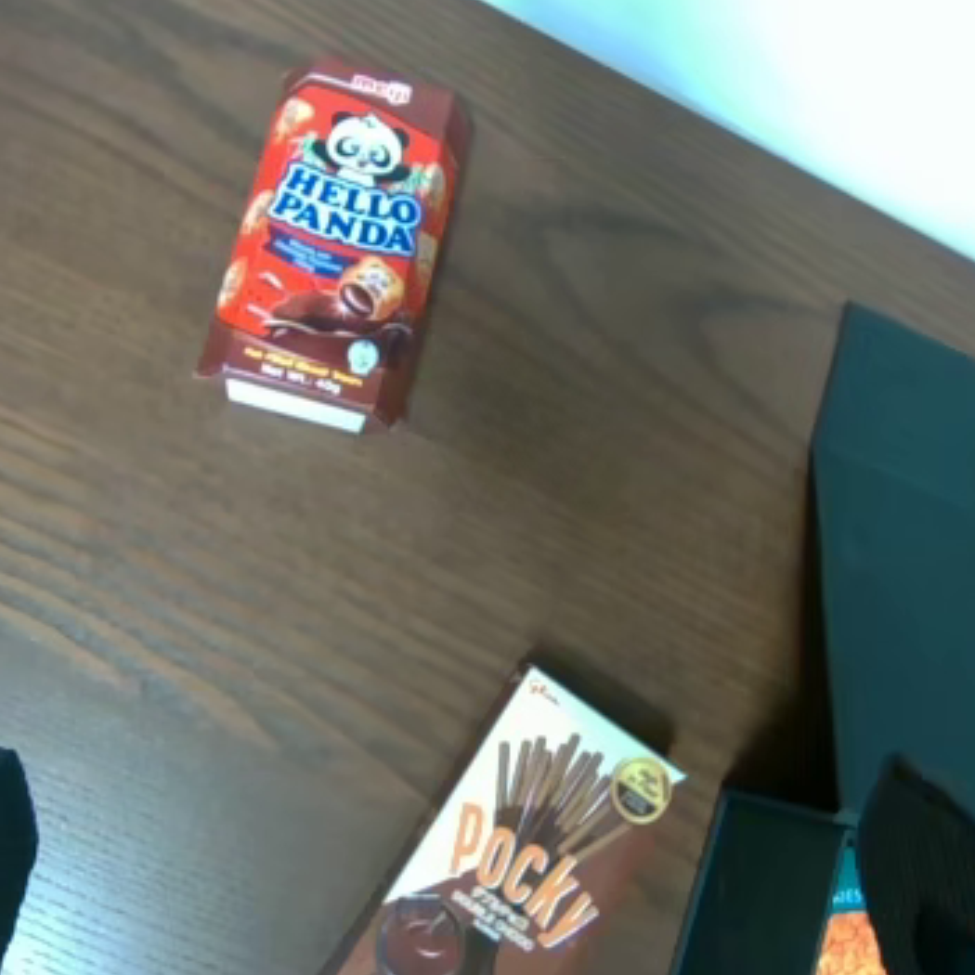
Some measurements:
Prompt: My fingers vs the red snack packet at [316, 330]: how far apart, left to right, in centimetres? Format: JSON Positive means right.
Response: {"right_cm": -4.6}

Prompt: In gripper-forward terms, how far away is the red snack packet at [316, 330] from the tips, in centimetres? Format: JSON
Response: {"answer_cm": 26.2}

